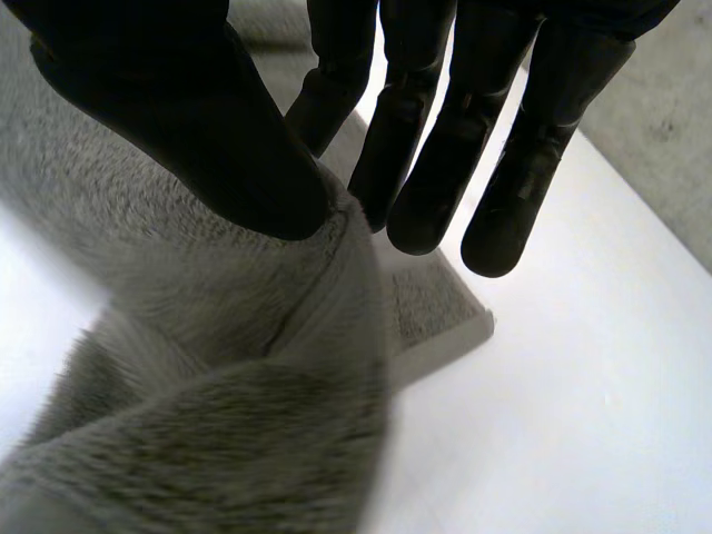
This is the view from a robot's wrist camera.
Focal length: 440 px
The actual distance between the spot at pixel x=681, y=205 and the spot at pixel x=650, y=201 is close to 3.4 centimetres.
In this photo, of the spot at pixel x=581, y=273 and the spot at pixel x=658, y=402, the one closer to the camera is the spot at pixel x=658, y=402.
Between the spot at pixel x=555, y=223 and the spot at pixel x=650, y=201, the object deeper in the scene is the spot at pixel x=650, y=201.
